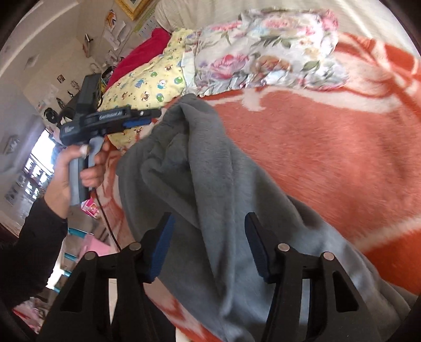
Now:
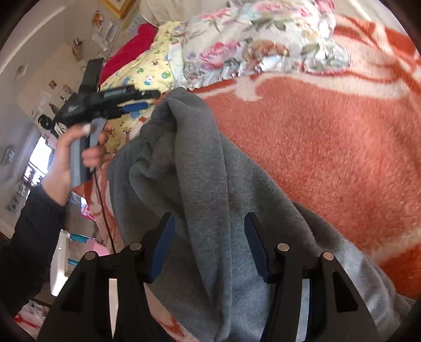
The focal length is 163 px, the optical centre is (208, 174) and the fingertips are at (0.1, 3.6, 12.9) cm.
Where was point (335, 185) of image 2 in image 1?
[323, 184]
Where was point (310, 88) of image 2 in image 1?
[307, 102]
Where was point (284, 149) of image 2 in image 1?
[281, 153]
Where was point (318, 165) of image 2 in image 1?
[309, 167]
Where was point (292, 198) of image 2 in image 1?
[286, 193]
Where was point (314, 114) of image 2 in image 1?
[309, 124]
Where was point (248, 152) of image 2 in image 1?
[251, 154]
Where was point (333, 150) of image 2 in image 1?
[323, 155]
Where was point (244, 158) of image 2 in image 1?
[247, 159]
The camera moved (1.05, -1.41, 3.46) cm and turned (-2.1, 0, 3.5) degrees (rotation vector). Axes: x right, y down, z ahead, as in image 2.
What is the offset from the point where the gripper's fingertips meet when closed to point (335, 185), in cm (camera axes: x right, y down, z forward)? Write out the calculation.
Same point in image 1: (323, 184)
Lens distortion: too large to triangulate
Depth by eye ~ 13.4 cm
Right of the camera ~ 13.5 cm
Down from the camera ~ 1.2 cm
Offset = (right, down, depth) - fingertips = (13.5, 1.2, 13.4) - (0.1, 3.6, 12.9) = (13.4, -2.4, 0.5) cm
Between the fingers? no
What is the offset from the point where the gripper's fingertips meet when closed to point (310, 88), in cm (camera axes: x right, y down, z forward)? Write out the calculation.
Same point in image 1: (307, 102)
Lens distortion: too large to triangulate
Depth by eye ~ 18.7 cm
Right of the camera ~ 15.5 cm
Down from the camera ~ -13.1 cm
Offset = (right, down, depth) - fingertips = (15.5, -13.1, 18.7) - (0.1, 3.6, 12.9) = (15.4, -16.7, 5.8) cm
Between the fingers? no
